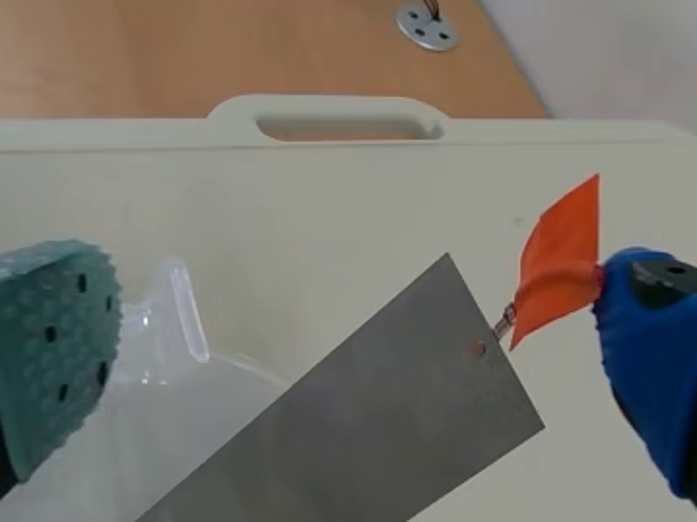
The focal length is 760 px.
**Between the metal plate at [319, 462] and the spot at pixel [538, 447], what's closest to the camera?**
The metal plate at [319, 462] is nearer.

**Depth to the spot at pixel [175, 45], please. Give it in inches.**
Somewhere near 28.0 inches.

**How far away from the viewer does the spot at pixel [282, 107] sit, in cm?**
38.9 centimeters.

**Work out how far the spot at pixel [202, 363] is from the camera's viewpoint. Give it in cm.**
20.6 centimeters from the camera.

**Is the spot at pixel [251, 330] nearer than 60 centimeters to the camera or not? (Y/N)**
Y

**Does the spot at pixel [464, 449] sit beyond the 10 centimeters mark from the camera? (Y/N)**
Y

